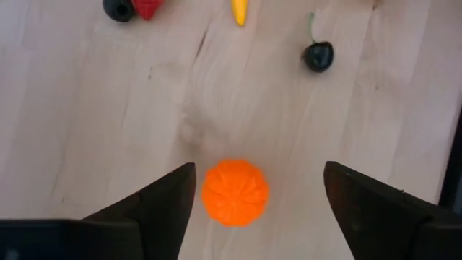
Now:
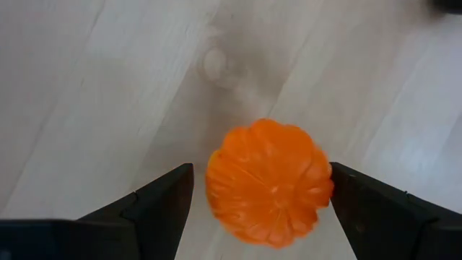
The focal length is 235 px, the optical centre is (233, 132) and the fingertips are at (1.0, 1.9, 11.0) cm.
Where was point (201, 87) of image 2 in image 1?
[182, 147]
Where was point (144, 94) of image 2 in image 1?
[153, 157]
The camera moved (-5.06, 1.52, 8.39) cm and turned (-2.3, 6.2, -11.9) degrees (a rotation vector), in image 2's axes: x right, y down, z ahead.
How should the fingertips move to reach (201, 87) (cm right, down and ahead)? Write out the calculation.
Same point in image 1: (182, 147)
Lens distortion: small
With the camera's turn undone = (182, 147) rotated by (2.3, -6.2, 11.9) degrees = (154, 124)
Shift in x = 154 − 201 = -47 px
Pixels from centre = 154 − 233 = -79 px
Depth = (focal length × move right − pixels from centre × move ahead) ÷ shift = (235 × (-5.06) − (-79) × 8.39) ÷ (-47) = (-1189.1 − (-662.81)) ÷ (-47) = -526.29 ÷ (-47) = 11.2 cm
Right of the camera = (x − centre x) × depth ÷ focal length = (201 − 233) × 11.2 ÷ 235 = -1.5 cm
Down from the camera = (y − centre y) × depth ÷ focal length = (87 − 132) × 11.2 ÷ 235 = -2.1 cm
Offset = (right, down, depth) − fingertips = (-1.5, -2.1, 11.2) − (1.0, 1.9, 11.0) = (-2.5, -4.0, 0.2) cm
Would closing now pinch that exact spot? no
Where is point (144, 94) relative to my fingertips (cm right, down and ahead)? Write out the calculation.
Same point in image 1: (153, 157)
Lens distortion: small
With the camera's turn undone = (153, 157) rotated by (2.3, -6.2, 11.9) degrees = (121, 128)
Shift in y = 128 − 94 = 34 px
Pixels from centre = 128 − 132 = -4 px
Depth = (focal length × move down − pixels from centre × move ahead) ÷ shift = (235 × 1.52 − (-4) × 8.39) ÷ 34 = (357.2 − (-33.56)) ÷ 34 = 390.76 ÷ 34 = 11.5 cm
Right of the camera = (x − centre x) × depth ÷ focal length = (144 − 233) × 11.5 ÷ 235 = -4.4 cm
Down from the camera = (y − centre y) × depth ÷ focal length = (94 − 132) × 11.5 ÷ 235 = -1.9 cm
Offset = (right, down, depth) − fingertips = (-4.4, -1.9, 11.5) − (1.0, 1.9, 11.0) = (-5.4, -3.8, 0.5) cm
Would closing now pinch that exact spot? no
